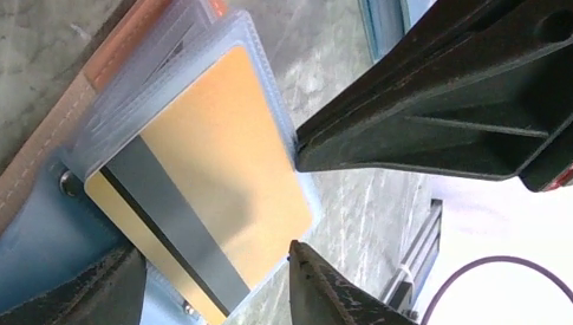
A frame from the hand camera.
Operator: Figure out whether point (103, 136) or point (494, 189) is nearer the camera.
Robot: Point (103, 136).
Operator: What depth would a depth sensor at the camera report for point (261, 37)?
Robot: 20.8 centimetres.
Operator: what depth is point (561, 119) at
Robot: 16.5 centimetres.
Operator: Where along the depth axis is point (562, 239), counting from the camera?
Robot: 63.0 centimetres.
